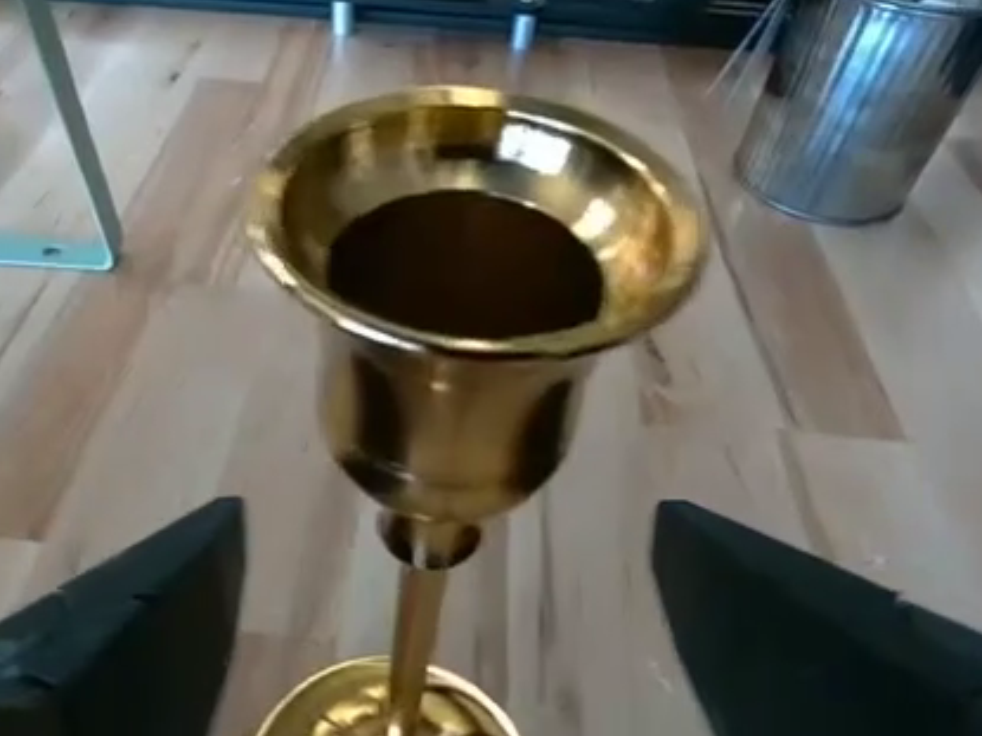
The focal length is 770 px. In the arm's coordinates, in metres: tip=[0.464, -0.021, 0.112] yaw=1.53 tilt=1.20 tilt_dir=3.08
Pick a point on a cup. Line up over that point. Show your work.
Cup: pixel (476, 240)
Going straight down, the gripper lands at: (454, 549)
Gap right in the picture ≈ -0.004 m
Gap up in the picture ≈ -0.005 m, ignoring height (the point only appears above the landing spot because of the viewpoint)
Picture right, in the arm's axes = (cos(yaw), sin(yaw)) = (cos(1.53), sin(1.53)) = (0.041, 0.999)
Picture up, in the arm's axes = (-sin(yaw), cos(yaw)) = (-0.999, 0.041)
Move = gap right · picture right + gap up · picture up = -0.004 · (0.041, 0.999) + (-0.005) · (-0.999, 0.041) = (0.005, -0.004) m
Target = tip + move = (0.464, -0.021) + (0.005, -0.004) = (0.469, -0.025) m
Distance to move = √(0.005² + (-0.004)²) = 0.006 m
Lined up before the move (within 0.02 m)? 0.006 < 0.02, so yes
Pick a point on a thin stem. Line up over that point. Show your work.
Thin stem: pixel (422, 621)
Going straight down, the gripper lands at: (454, 549)
Gap right in the picture ≈ -0.005 m
Gap up in the picture ≈ -0.010 m
Picture right, in the arm's axes = (cos(yaw), sin(yaw)) = (cos(1.53), sin(1.53)) = (0.041, 0.999)
Picture up, in the arm's axes = (-sin(yaw), cos(yaw)) = (-0.999, 0.041)
Move = gap right · picture right + gap up · picture up = -0.005 · (0.041, 0.999) + (-0.010) · (-0.999, 0.041) = (0.010, -0.005) m
Target = tip + move = (0.464, -0.021) + (0.010, -0.005) = (0.474, -0.026) m
Distance to move = √(0.010² + (-0.005)²) = 0.011 m
Lined up before the move (within 0.02 m)? 0.011 < 0.02, so yes
